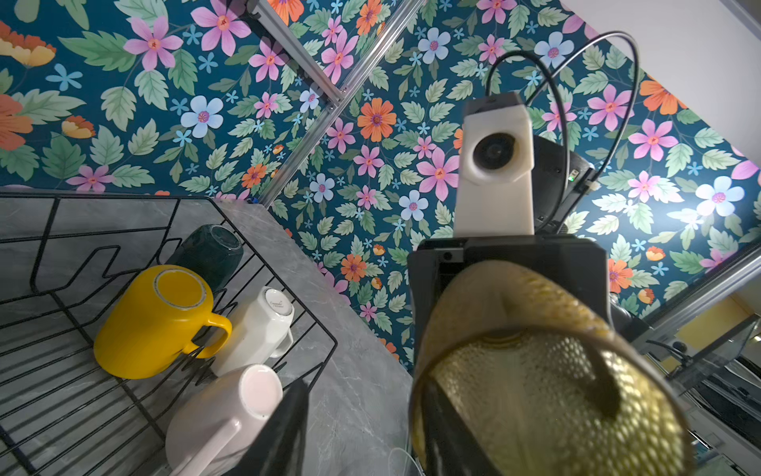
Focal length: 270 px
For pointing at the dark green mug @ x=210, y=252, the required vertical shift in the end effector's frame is down.
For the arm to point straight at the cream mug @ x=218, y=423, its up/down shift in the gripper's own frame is 165 millimetres down.
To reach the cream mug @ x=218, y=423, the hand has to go left.
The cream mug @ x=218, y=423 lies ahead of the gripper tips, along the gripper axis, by 85 millimetres.
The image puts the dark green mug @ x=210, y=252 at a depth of 354 millimetres.
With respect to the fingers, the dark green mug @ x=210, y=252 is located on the left.
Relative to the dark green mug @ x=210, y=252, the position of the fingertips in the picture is lower.
